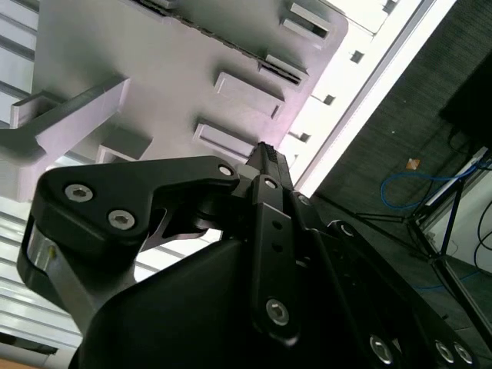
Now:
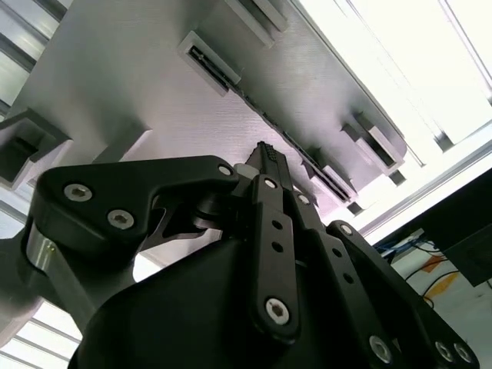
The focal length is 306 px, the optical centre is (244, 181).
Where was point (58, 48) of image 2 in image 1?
[43, 34]
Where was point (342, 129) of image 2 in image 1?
[280, 23]
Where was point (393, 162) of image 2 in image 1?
[327, 33]
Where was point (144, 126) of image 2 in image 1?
[122, 76]
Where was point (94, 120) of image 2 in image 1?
[87, 84]
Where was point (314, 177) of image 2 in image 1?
[262, 69]
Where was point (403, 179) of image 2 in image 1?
[361, 55]
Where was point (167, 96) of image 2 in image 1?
[131, 44]
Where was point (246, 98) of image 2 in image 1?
[180, 18]
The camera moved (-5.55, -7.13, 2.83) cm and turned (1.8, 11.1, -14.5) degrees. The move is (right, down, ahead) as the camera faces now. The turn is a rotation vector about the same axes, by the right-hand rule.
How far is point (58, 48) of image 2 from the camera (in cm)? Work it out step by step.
Same point in image 1: (43, 34)
Lens distortion: small
Corrected for the turn = (43, 34) rotated by (-1.8, -11.1, 14.5) degrees = (2, -35)
Parallax in y = -35 − 48 = -83 px
Pixels from centre = -35 − 181 = -216 px
Depth = (focal length × move down − pixels from centre × move ahead) ÷ parallax = (306 × (-7.13) − (-216) × 2.83) ÷ (-83) = (-2181.78 − (-611.28)) ÷ (-83) = -1570.5 ÷ (-83) = 18.9 cm
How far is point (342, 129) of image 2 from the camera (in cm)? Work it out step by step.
Same point in image 1: (280, 23)
Lens distortion: small
Corrected for the turn = (280, 23) rotated by (-1.8, -11.1, 14.5) degrees = (257, 43)
Parallax in y = 43 − 129 = -86 px
Pixels from centre = 43 − 181 = -138 px
Depth = (focal length × move down − pixels from centre × move ahead) ÷ parallax = (306 × (-7.13) − (-138) × 2.83) ÷ (-86) = (-2181.78 − (-390.54)) ÷ (-86) = -1791.24 ÷ (-86) = 20.8 cm
